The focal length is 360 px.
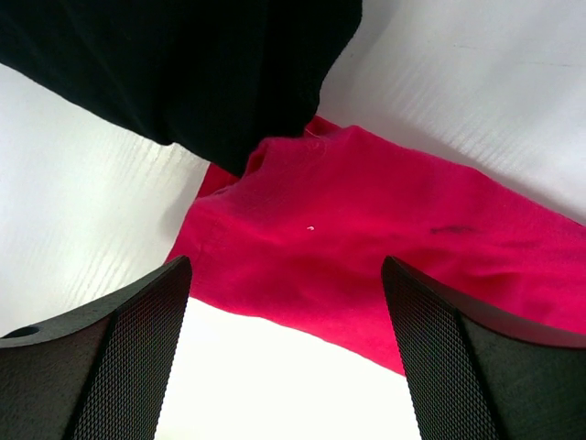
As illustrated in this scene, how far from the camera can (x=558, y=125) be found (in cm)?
14.3

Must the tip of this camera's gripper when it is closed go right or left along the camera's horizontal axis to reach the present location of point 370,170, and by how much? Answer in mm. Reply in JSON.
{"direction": "right", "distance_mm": 34}

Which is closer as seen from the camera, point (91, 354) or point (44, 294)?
point (91, 354)

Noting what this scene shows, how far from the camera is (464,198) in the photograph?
0.15 m

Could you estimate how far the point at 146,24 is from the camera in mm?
89

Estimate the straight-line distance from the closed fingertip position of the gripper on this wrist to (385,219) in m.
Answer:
0.05

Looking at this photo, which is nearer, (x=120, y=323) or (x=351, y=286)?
(x=120, y=323)

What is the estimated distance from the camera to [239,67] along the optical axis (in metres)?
0.11

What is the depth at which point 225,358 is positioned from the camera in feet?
0.80

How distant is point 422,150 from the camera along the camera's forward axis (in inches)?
6.18

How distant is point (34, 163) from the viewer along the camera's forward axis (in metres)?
0.19

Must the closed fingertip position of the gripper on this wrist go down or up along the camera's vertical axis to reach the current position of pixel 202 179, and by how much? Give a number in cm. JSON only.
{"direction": "up", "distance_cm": 4.0}

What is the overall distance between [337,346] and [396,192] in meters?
0.11

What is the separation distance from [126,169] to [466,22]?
0.17m

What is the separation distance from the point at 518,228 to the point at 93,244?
0.23 m

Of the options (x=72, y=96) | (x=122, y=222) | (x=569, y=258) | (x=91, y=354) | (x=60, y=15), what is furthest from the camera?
(x=122, y=222)

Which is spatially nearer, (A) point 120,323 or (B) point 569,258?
(A) point 120,323

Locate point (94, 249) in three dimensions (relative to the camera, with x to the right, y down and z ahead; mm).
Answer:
(-121, 17, 216)

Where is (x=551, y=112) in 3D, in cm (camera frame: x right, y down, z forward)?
(10.3, -4.4, 14.2)

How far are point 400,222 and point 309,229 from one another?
4.0 centimetres

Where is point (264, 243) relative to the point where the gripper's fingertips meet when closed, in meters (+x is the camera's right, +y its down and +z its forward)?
(-0.011, -0.008, 0.023)

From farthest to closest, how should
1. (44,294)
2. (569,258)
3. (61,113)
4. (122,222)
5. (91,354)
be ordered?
1. (44,294)
2. (122,222)
3. (61,113)
4. (569,258)
5. (91,354)

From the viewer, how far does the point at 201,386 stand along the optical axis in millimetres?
262

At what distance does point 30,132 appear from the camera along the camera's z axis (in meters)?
0.18

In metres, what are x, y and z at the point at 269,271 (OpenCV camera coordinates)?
(-0.012, 0.025, 0.180)

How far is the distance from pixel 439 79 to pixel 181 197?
0.437 feet

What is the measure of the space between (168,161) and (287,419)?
0.20m
